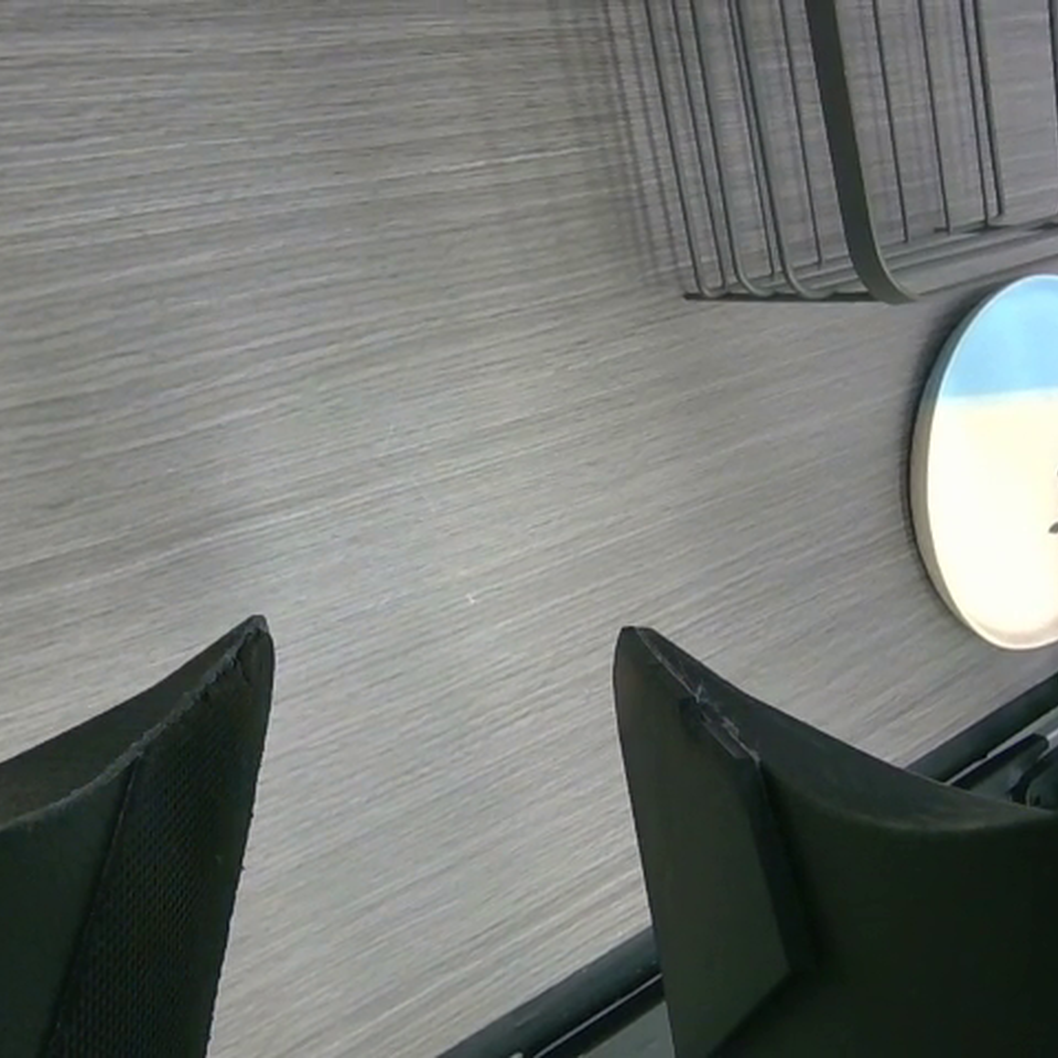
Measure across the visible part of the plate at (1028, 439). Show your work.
True span ≈ 20.5 cm
Edge pixels: (1026, 278), (1026, 646)
Apparent span = 646 − 278 = 368 px
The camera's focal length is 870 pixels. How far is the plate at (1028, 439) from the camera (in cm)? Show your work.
Distance from the camera = focal length × true span / apparent span = 870 × 20.5 / 368 = 48.5 cm
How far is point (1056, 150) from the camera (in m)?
0.49
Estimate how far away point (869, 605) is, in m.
0.44
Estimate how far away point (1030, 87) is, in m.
0.47
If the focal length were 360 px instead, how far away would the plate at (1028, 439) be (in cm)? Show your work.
Distance from the camera = focal length × true span / apparent span = 360 × 20.5 / 368 = 20.1 cm
